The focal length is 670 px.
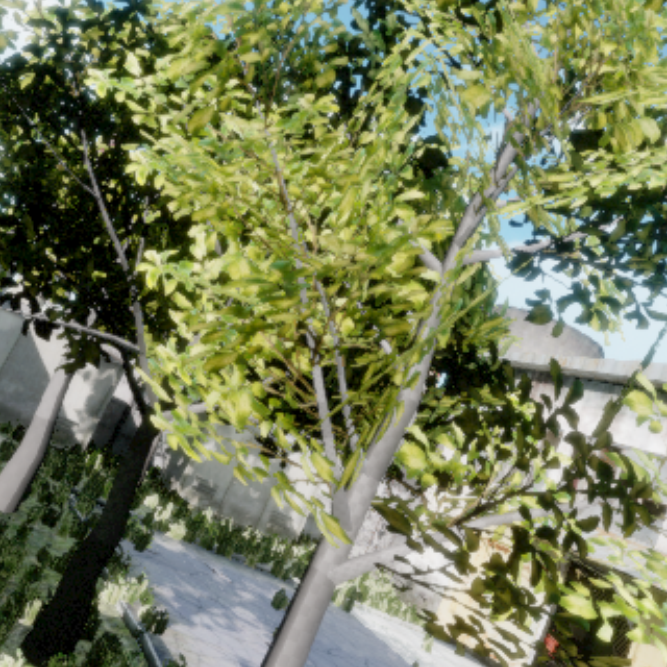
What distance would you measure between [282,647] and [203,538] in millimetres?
14854

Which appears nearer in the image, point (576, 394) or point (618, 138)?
point (576, 394)

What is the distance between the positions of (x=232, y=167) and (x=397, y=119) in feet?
2.81

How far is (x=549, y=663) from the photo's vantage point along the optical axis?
2801cm

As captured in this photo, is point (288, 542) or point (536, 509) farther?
point (288, 542)

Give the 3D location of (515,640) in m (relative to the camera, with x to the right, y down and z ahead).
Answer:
(0.99, 1.71, 4.15)

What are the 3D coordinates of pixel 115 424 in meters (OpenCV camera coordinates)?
(-8.66, 3.45, 25.75)

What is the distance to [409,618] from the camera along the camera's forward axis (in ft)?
77.0

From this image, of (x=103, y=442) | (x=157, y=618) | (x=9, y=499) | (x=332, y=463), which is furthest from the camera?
(x=103, y=442)

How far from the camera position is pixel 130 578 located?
12.8 m

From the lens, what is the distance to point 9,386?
2014 centimetres

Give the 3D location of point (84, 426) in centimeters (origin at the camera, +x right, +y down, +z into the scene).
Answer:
(-828, 297, 2149)

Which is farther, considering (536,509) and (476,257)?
(476,257)

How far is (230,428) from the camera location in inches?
955

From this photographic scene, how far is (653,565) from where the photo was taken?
433cm

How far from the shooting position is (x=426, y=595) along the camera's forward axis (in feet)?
85.6

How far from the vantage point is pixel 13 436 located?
19.4 meters

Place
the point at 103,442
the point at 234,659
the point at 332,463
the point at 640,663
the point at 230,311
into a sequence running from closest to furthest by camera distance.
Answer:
the point at 230,311
the point at 332,463
the point at 234,659
the point at 640,663
the point at 103,442

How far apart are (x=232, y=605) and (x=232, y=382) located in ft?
39.5

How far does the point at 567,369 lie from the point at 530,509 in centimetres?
2174

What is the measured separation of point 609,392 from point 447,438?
20742mm

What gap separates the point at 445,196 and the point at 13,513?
10634 millimetres

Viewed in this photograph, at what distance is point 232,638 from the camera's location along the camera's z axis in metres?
12.6
